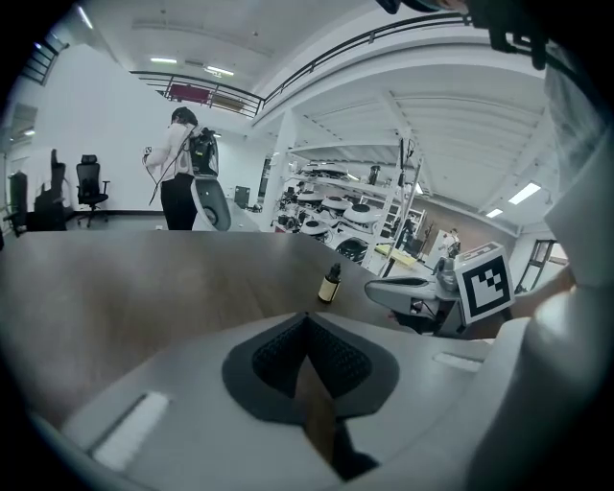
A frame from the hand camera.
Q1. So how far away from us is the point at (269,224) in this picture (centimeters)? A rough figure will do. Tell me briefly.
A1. Depth: 257 centimetres.

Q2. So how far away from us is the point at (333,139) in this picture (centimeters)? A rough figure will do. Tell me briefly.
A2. Depth: 326 centimetres.

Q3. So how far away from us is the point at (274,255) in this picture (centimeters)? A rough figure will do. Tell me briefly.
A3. Depth: 40 centimetres.

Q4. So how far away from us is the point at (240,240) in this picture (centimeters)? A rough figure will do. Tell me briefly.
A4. Depth: 43 centimetres.

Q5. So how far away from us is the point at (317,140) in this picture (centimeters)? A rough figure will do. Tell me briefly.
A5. Depth: 368 centimetres.

